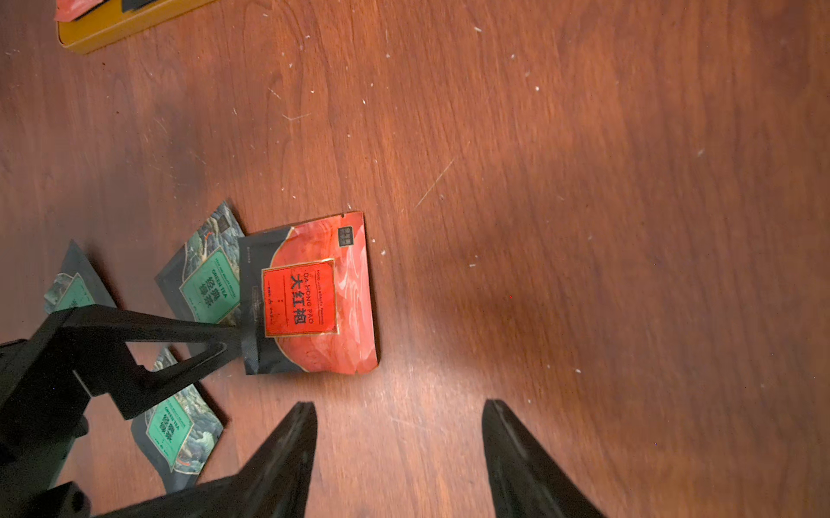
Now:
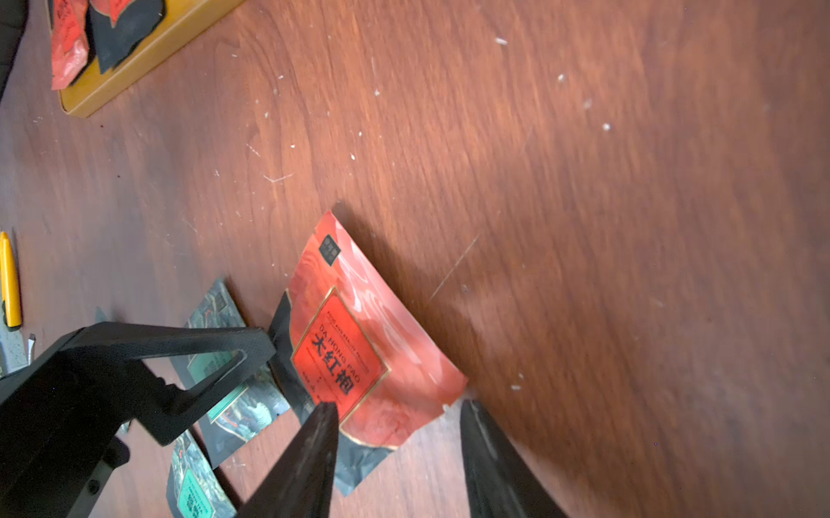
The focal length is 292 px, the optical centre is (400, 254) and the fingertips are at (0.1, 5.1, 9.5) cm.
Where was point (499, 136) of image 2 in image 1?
[473, 92]
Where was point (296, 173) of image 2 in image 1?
[313, 113]
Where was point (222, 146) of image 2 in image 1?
[243, 89]
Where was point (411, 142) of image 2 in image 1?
[411, 92]
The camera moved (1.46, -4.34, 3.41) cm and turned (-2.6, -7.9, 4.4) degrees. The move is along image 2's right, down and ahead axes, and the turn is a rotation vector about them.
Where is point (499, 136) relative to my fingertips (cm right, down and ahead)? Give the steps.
Match in image 1: (473, 92)
Lens distortion: small, but non-square pixels can throw off triangulation
Estimated depth ≈ 8.8 cm
Right of the camera ≈ 3.0 cm
Down from the camera ≈ -3.3 cm
Offset = (right, down, depth) - fingertips = (3.0, -3.3, 8.8) - (0.1, 5.1, 9.5) = (2.9, -8.4, -0.7) cm
Would closing now pinch that exact spot? no
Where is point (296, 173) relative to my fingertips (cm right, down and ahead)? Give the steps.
Match in image 1: (313, 113)
Lens distortion: small, but non-square pixels can throw off triangulation
Estimated depth ≈ 12.9 cm
Right of the camera ≈ -4.6 cm
Down from the camera ≈ -3.3 cm
Offset = (right, down, depth) - fingertips = (-4.6, -3.3, 12.9) - (0.1, 5.1, 9.5) = (-4.7, -8.4, 3.4) cm
Would closing now pinch that exact spot? no
